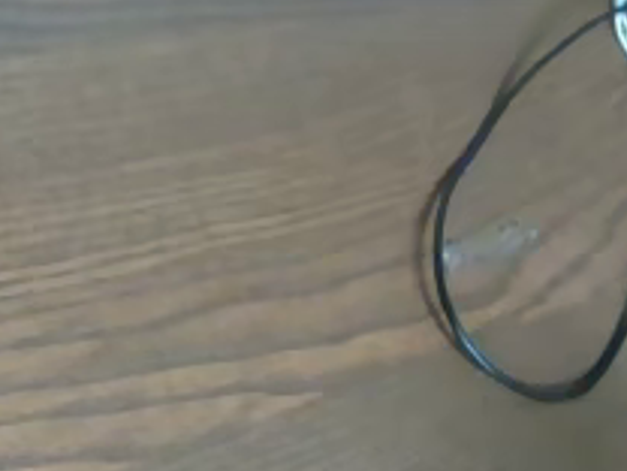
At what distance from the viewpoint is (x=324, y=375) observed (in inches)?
18.34

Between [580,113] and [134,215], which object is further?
[580,113]

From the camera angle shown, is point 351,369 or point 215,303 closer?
point 215,303

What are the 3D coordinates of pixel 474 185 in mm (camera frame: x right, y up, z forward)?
(86, 28, 569)

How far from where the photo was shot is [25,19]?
43.9cm

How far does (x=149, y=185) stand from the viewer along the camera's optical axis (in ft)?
1.466

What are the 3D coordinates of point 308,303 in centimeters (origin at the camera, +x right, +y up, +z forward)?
(-0.4, -3.2, 47.5)

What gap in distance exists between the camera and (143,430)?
1.323 ft

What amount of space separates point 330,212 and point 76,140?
137mm

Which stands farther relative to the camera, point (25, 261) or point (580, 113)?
point (580, 113)

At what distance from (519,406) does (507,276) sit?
0.071 meters

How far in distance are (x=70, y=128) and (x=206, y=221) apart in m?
0.077

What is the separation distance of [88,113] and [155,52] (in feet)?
0.178

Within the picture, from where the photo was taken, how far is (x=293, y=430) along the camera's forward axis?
1.461 feet

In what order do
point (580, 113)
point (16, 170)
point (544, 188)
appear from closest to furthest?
point (16, 170)
point (544, 188)
point (580, 113)

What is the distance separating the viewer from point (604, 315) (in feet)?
1.940

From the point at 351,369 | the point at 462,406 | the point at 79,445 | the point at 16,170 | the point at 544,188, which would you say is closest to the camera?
the point at 79,445

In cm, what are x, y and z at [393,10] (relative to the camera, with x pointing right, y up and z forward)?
(4.4, 13.1, 58.5)

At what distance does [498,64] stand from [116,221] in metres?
0.289

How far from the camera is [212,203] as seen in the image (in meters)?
0.464

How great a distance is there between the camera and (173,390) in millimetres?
418

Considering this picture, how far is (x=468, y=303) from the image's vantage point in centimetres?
53.5

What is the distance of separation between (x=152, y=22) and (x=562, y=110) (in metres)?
0.281
